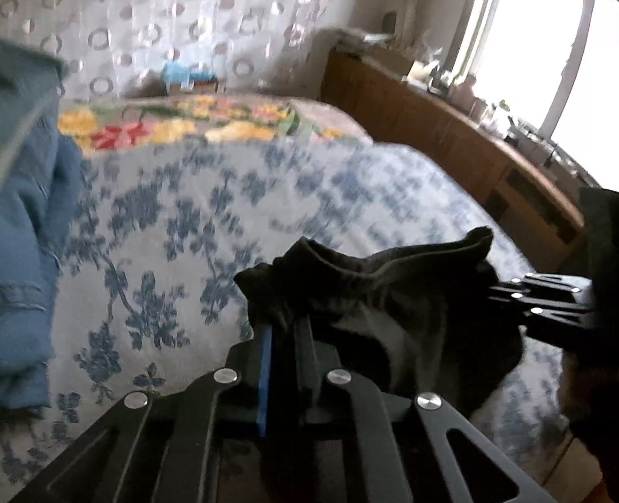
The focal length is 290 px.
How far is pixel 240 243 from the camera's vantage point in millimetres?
225

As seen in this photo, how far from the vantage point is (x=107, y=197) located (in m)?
0.217

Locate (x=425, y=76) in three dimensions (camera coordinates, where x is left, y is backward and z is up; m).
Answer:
(-0.726, -1.445, 1.051)

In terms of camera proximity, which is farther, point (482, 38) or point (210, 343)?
point (482, 38)

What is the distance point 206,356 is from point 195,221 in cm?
11.8

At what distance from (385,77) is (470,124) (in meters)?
0.604

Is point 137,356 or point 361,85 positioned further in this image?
point 361,85

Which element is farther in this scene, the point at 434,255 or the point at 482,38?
the point at 482,38

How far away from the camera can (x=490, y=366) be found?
7.24 inches

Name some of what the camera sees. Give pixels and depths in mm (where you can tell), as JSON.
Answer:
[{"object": "blue-flowered bedspread", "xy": [206, 235], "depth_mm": 221}, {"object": "wooden cabinet", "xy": [455, 141], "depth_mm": 1250}, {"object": "black pants", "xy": [389, 306]}, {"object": "flowered blanket", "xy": [177, 122], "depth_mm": 874}]

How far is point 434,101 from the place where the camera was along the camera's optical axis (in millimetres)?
1301

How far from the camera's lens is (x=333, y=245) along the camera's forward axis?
253mm

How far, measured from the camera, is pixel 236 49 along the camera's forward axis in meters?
1.479

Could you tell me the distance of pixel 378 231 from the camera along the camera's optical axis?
287 mm

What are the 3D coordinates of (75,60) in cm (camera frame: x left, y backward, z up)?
(131.4, -99.2, 111.9)

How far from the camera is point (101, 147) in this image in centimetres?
69.0

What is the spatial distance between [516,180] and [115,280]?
55.49 inches

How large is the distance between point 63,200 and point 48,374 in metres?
0.128
